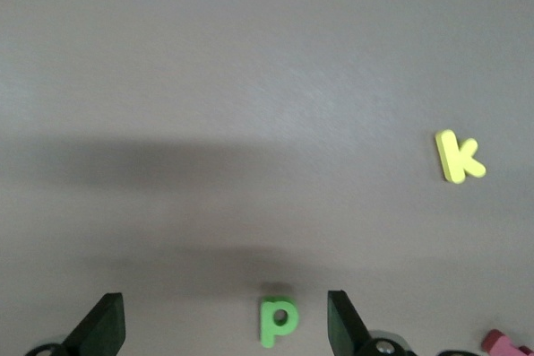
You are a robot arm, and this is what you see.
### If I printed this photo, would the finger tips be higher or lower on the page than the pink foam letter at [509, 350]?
In the photo, the finger tips appear higher than the pink foam letter at [509, 350].

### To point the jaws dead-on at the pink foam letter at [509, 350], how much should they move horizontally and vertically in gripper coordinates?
The in-plane displacement from the gripper axis to the pink foam letter at [509, 350] amounts to 18.3 cm to the right and 6.5 cm down.

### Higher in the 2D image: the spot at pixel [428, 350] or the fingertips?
The fingertips are higher in the 2D image.

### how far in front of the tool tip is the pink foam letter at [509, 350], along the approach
The forward distance from the fingertips along the tool axis to the pink foam letter at [509, 350] is 5.4 cm.

